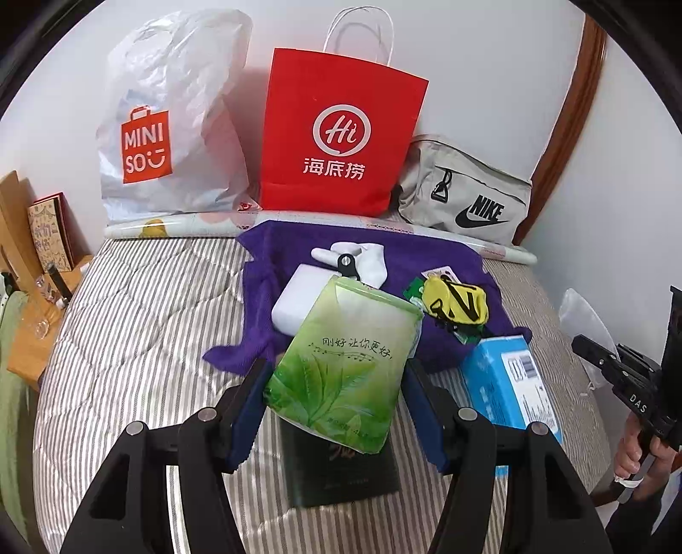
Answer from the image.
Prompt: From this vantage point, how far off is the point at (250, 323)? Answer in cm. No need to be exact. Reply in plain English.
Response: The point at (250, 323) appears at a camera distance of 26 centimetres.

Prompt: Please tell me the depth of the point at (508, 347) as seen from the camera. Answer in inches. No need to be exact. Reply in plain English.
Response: The z-distance from the camera to the point at (508, 347) is 10 inches.

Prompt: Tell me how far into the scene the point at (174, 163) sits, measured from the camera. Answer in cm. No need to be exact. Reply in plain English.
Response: Seen from the camera, the point at (174, 163) lies at a depth of 26 centimetres.

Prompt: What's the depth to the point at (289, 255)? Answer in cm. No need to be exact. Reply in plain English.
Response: In camera coordinates, the point at (289, 255) has a depth of 34 centimetres.

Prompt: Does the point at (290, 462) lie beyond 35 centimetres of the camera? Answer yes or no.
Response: No.

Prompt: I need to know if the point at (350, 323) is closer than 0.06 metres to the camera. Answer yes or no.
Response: No.

